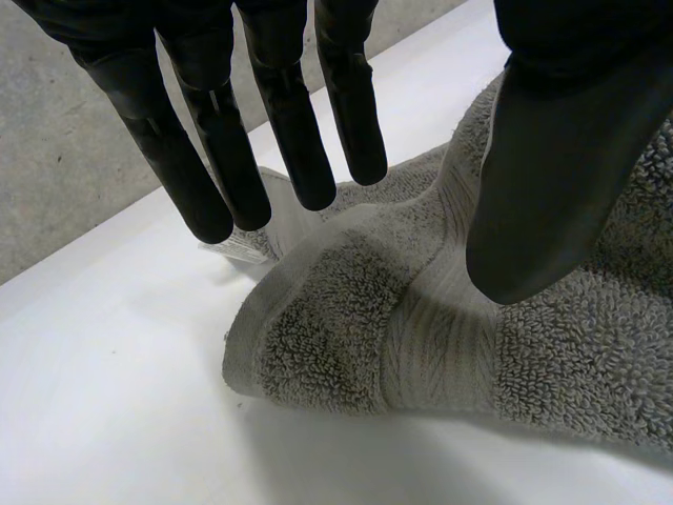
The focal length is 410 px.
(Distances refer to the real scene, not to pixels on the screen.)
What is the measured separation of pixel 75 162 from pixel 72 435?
439 millimetres

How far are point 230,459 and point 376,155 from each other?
15.6 centimetres

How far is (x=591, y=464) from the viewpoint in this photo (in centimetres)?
14.3

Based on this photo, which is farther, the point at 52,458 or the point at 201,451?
the point at 52,458

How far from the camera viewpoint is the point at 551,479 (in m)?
0.144

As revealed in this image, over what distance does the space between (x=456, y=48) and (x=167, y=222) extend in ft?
1.598

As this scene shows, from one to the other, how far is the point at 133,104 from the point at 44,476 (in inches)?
9.36

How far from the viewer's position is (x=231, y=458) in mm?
197

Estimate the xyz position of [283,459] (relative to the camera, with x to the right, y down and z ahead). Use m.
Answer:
(-0.025, 0.092, 0.186)

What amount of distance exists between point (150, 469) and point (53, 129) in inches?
20.23

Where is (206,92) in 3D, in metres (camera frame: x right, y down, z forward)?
(-0.041, -0.052, 0.130)

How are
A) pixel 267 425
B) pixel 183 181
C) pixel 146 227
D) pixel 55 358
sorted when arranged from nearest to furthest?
pixel 183 181
pixel 267 425
pixel 55 358
pixel 146 227

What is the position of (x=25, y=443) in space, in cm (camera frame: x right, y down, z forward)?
(-20.2, 12.2, 26.6)

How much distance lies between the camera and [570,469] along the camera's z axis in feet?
0.472

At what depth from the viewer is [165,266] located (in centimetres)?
38.7

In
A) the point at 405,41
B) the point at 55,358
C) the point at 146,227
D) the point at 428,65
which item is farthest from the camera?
the point at 405,41

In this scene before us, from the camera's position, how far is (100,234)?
55.9 centimetres

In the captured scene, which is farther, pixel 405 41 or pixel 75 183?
pixel 405 41

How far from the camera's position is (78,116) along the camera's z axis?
551 mm

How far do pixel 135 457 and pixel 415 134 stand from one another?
37.5 cm

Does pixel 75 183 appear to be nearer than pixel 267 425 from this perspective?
No

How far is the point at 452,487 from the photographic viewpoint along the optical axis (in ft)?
0.501

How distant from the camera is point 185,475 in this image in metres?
0.200
